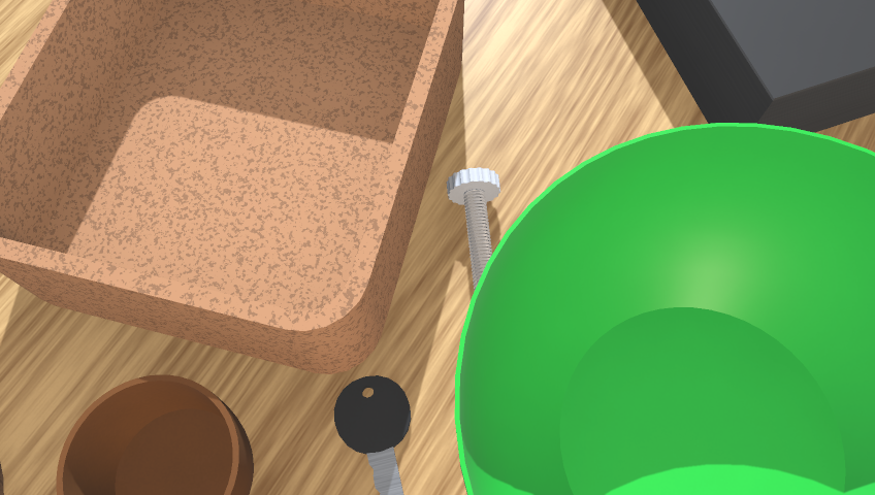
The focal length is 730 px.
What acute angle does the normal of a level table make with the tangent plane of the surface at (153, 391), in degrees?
3°
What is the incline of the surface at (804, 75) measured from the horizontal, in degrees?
0°
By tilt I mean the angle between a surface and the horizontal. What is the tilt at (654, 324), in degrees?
0°
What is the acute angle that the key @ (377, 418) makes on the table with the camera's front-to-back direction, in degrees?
32°
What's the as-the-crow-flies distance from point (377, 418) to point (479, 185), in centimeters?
8.7 cm
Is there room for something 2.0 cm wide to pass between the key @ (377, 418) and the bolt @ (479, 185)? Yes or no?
Yes
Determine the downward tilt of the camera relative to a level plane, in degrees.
67°
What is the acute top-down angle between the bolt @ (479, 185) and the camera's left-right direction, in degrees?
85°
